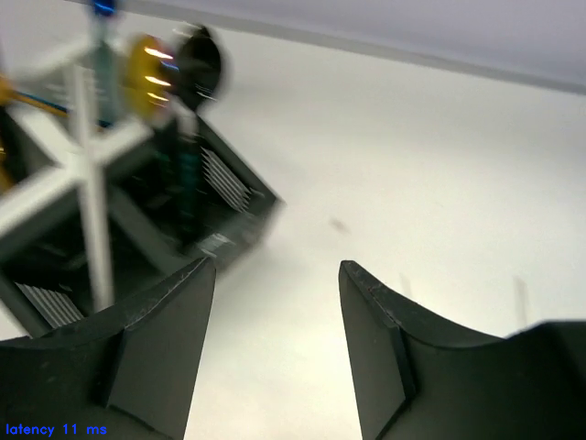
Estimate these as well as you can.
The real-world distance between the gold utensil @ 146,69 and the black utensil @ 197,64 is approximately 3.0 centimetres.
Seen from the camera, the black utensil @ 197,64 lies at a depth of 22.3 centimetres.
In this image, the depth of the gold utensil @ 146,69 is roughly 21.6 centimetres.
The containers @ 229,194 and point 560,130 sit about 52.4 centimetres from each other.
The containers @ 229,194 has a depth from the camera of 30.2 centimetres.
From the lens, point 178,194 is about 28.9 centimetres away.
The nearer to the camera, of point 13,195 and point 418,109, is point 13,195.
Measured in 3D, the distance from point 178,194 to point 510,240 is 41.3 centimetres.
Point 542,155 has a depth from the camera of 51.0 centimetres.
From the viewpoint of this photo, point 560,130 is 53.1 centimetres away.
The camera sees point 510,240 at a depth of 45.7 centimetres.
